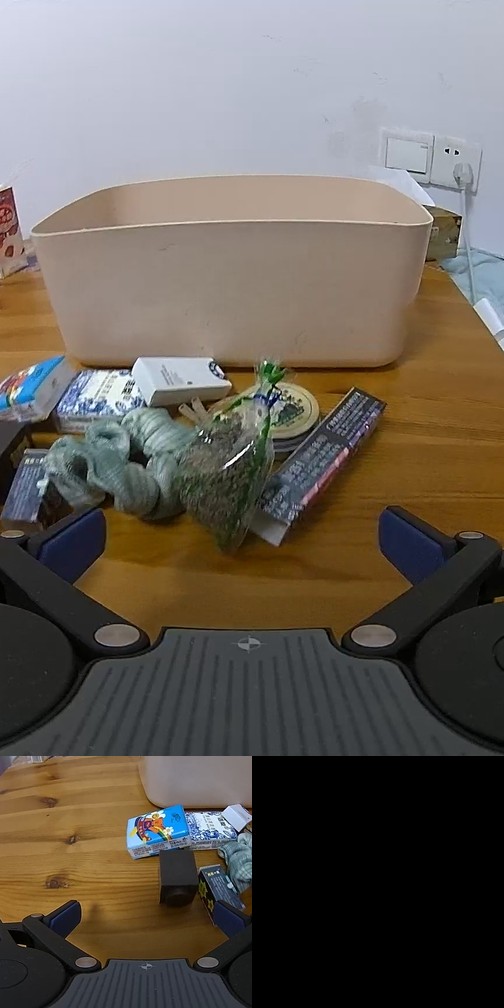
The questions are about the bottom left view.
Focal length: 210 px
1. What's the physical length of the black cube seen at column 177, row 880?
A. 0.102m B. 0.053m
B
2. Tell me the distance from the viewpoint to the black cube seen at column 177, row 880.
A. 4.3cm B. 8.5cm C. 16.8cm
C
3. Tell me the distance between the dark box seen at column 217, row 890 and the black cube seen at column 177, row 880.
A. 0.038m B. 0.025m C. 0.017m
A
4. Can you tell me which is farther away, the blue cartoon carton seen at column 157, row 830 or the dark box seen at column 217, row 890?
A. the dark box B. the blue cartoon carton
B
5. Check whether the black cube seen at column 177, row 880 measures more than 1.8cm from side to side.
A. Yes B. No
A
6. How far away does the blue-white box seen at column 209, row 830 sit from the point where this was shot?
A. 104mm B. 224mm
B
